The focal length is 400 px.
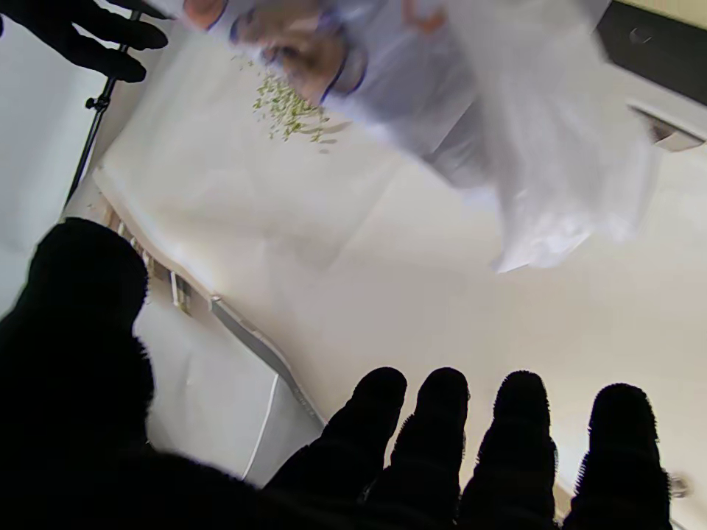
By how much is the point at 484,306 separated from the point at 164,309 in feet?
1.968

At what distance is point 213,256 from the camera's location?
0.708 meters

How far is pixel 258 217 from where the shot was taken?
2.180 ft

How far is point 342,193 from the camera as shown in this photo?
59.4 centimetres

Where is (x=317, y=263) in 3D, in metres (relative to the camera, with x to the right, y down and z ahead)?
(-0.053, -0.002, 0.603)

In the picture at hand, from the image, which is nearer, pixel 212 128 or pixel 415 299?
pixel 415 299

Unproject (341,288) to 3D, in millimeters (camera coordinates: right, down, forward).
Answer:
(-17, 33, 581)

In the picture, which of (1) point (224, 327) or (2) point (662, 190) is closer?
(2) point (662, 190)

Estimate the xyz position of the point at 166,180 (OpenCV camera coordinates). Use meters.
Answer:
(-0.361, -0.162, 0.780)

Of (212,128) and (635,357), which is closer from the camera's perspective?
(635,357)

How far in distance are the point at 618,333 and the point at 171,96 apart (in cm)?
83.8

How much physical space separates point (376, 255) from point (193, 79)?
515mm

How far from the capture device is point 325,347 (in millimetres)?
587

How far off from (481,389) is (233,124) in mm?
582

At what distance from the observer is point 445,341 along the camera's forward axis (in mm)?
508

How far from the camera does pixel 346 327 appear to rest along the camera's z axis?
1.877 ft

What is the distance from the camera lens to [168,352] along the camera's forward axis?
76.8 centimetres

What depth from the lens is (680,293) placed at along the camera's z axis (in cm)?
44.1

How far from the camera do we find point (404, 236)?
54.5 centimetres

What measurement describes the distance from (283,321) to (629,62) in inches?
22.27

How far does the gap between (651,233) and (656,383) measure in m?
0.169
